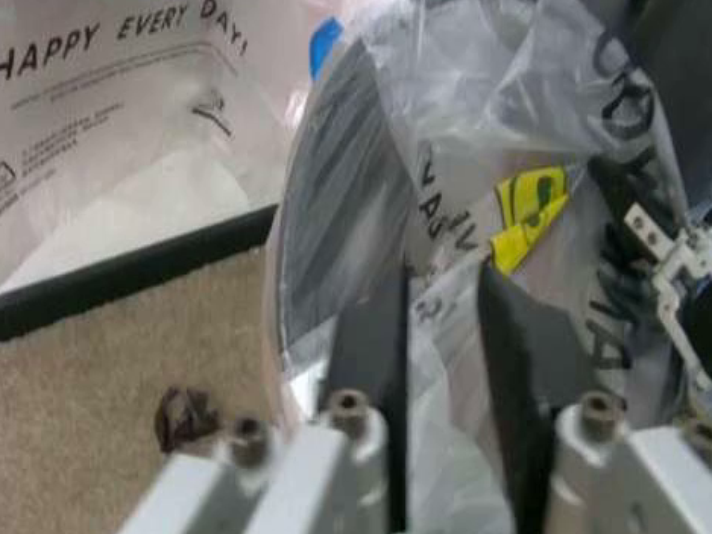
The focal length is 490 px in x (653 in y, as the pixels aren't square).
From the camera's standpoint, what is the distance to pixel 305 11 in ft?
1.525

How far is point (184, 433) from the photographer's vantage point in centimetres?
54.7

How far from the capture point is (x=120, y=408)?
1.800 ft

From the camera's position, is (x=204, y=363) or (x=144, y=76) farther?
(x=204, y=363)

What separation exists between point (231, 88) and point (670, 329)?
1.302 ft

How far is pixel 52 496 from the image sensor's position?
49.3cm

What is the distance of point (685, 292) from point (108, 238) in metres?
0.538

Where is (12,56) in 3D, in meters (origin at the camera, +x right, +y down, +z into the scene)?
(-0.184, -0.085, 0.288)

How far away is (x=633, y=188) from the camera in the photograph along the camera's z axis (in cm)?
26.5

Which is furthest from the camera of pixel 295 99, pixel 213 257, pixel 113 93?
pixel 213 257

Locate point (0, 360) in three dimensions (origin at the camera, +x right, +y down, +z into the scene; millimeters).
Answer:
(-368, 74, 544)

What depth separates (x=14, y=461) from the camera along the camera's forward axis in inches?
19.72

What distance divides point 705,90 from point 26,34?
2.485 ft

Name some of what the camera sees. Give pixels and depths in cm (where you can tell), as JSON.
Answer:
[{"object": "dark scrap", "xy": [189, 417], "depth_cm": 55.5}, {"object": "bag film", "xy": [527, 117]}]

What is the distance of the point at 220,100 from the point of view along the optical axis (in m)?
0.483

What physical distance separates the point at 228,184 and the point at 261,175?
42mm

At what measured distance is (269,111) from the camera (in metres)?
0.511

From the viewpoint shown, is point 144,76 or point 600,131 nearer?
point 600,131
